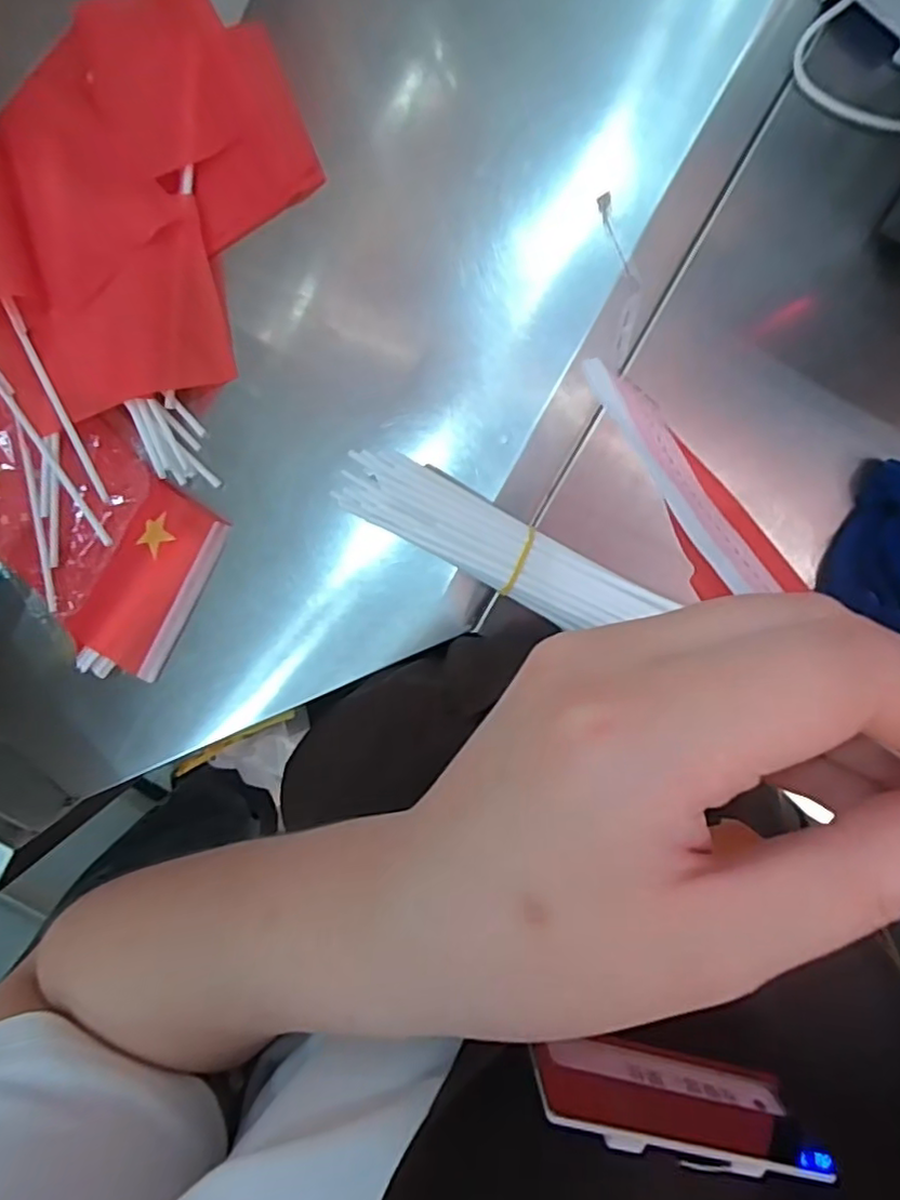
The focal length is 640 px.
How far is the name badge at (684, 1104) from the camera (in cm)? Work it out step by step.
Edge pixels: (536, 1084), (830, 1154)
Real size: about 6.9 cm
Size in pixels = sqrt((830 - 536)^2 + (1154 - 1084)^2) = 302 px
Distance from the camera = focal length * real size / size in pixels = 640 * 6.9 / 302 = 14.6 cm
